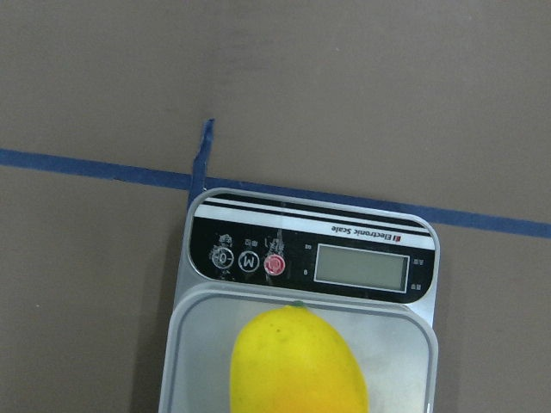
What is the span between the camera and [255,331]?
7.48 inches

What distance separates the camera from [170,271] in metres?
0.24

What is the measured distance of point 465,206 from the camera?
25.3 cm

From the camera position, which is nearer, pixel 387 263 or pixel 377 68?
pixel 387 263

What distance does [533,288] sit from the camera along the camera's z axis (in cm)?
25.4

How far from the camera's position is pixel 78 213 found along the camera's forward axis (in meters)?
0.24

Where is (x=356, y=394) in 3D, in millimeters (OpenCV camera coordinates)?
(36, 83, 178)

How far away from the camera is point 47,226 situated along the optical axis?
0.771 ft

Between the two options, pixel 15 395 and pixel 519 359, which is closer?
pixel 15 395

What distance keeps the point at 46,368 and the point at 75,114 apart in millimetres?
150

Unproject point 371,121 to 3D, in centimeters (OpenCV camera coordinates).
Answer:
(6.0, -5.4, 25.1)

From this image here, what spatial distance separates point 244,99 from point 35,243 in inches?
5.94

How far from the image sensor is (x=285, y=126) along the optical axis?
24.7 cm

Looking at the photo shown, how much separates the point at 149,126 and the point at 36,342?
0.14 meters

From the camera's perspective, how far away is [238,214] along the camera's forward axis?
8.76 inches

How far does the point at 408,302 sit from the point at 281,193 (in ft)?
0.32

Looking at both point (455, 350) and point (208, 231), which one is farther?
point (455, 350)

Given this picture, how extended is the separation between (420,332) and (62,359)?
204 millimetres

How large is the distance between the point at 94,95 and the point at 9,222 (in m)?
0.09

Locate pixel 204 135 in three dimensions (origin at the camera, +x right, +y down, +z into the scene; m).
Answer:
(-0.043, -0.044, 0.243)

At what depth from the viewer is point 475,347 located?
0.819 feet
